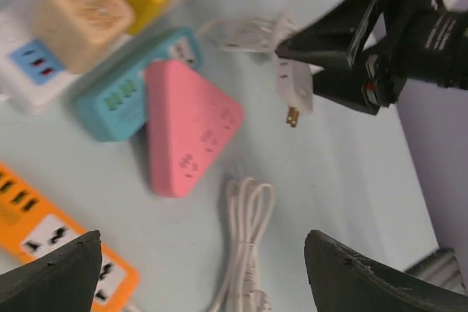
Gripper's leading side when heading for the plug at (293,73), camera view: right or left? Return JSON.
Answer:
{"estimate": "right"}
In the camera view, does sliding the pink triangular power strip toward the plug mean moving it right or left? Return JSON.
Answer:
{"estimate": "right"}
